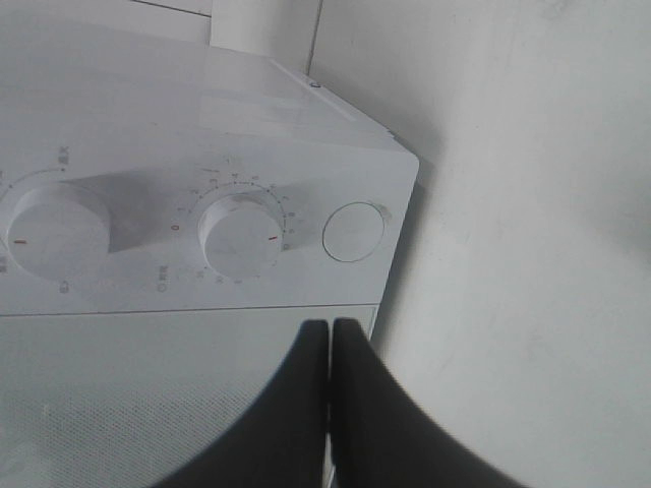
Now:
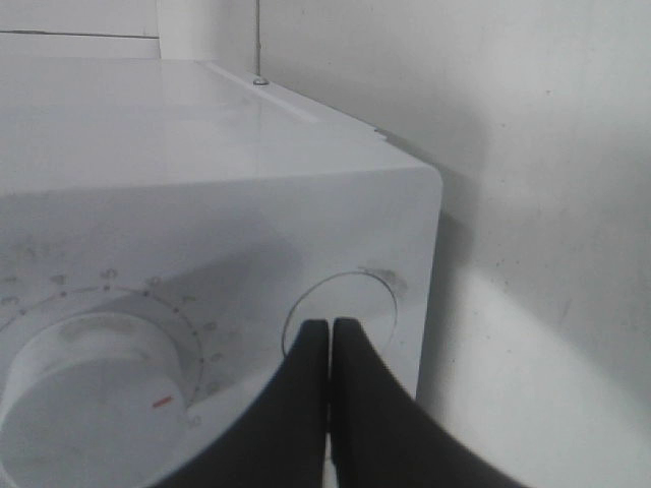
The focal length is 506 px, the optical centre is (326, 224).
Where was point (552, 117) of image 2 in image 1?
[476, 139]
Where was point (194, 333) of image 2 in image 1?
[284, 216]
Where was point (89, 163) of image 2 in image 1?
[249, 124]
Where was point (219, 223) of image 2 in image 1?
[307, 163]
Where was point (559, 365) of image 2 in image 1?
[460, 263]
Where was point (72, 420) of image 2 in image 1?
[235, 237]
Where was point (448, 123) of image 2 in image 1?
[430, 134]
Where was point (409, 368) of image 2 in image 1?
[385, 265]
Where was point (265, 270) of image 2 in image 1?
[323, 192]
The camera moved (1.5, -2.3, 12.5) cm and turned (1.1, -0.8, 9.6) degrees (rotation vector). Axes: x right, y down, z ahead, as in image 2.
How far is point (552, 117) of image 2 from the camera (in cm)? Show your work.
Match in image 1: (476, 139)
Lens distortion: small
With the camera's turn undone = (476, 139) rotated by (-1.1, 0.8, -9.6) degrees = (468, 124)
Disparity in x = 468 - 552 = -84 px
Pixels from centre = 468 - 326 = 142 px
Depth = (focal length × move right - pixels from centre × move ahead) / disparity = (506 × 1.5 - 142 × 12.5) / (-84) = (759 - 1775) / (-84) = -1016 / (-84) = 12.1 cm
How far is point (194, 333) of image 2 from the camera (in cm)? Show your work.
Match in image 1: (284, 216)
Lens distortion: small
With the camera's turn undone = (284, 216) rotated by (-1.1, 0.8, -9.6) degrees = (291, 232)
Disparity in y = 232 - 333 = -101 px
Pixels from centre = 232 - 224 = 8 px
Depth = (focal length × move down - pixels from centre × move ahead) / disparity = (506 × (-2.3) - 8 × 12.5) / (-101) = (-1163.8 - 100) / (-101) = -1263.8 / (-101) = 12.5 cm
